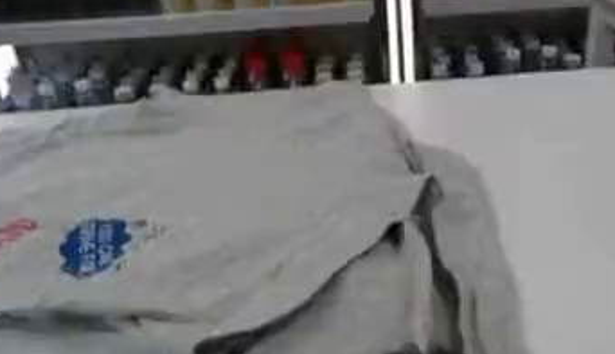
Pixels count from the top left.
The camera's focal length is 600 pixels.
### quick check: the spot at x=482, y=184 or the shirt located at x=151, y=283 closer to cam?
The shirt located at x=151, y=283

